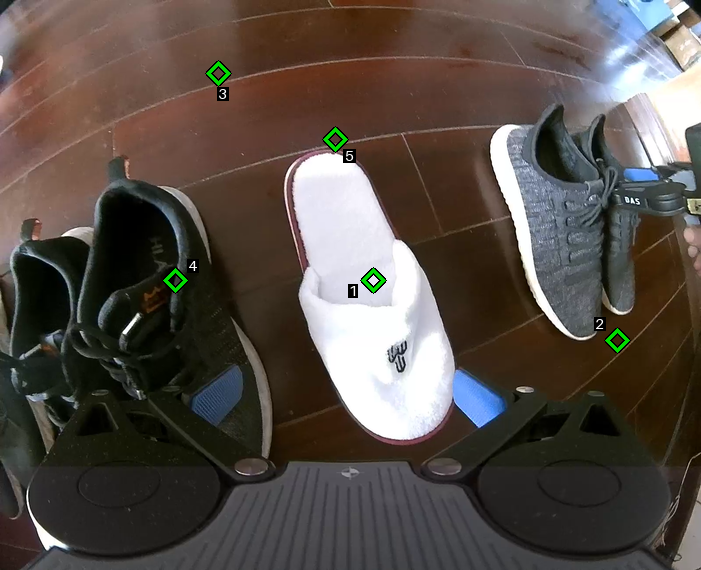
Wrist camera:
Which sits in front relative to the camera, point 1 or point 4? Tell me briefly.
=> That would be point 4.
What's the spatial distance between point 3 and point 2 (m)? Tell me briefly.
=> Around 0.670 m.
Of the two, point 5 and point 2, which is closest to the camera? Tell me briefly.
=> Point 5.
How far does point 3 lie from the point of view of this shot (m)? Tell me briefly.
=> About 0.286 m.
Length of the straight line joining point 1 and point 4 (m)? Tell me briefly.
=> 0.160 m or so.
